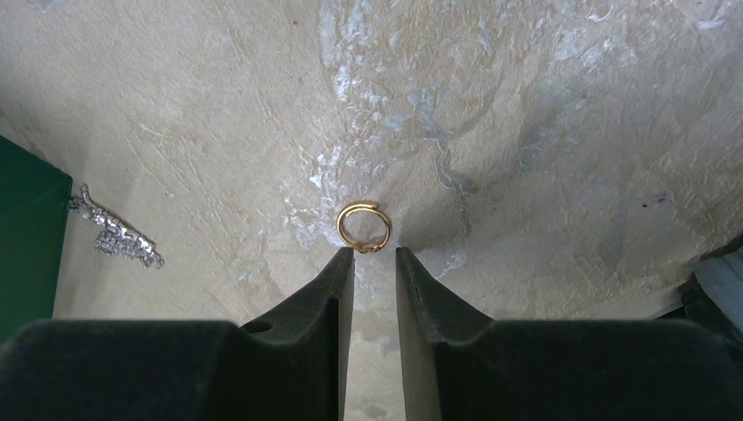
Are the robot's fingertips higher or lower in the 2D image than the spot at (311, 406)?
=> The robot's fingertips are higher in the 2D image.
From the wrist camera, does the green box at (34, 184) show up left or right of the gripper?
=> Easy: left.
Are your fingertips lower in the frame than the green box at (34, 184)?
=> Yes.
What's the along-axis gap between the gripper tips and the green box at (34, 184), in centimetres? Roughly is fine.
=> Around 3 cm to go.
